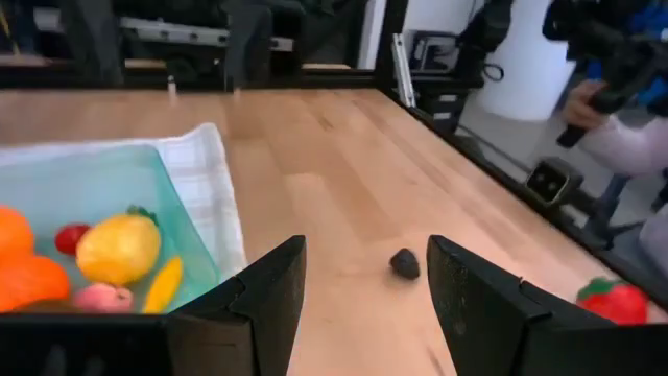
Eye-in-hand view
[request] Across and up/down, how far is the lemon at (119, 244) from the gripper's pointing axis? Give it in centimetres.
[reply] To center the lemon at (119, 244) on the tool axis, the gripper moves 15.7 centimetres left and 5.6 centimetres down.
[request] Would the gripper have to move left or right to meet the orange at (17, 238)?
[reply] Hmm, left.
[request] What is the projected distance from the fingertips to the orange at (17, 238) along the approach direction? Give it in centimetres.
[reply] Something like 10.7 centimetres.
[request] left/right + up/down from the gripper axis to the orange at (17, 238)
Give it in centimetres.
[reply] The gripper should go 23.0 centimetres left and 5.3 centimetres down.
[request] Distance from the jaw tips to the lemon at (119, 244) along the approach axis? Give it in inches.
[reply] Approximately 4.1 inches.
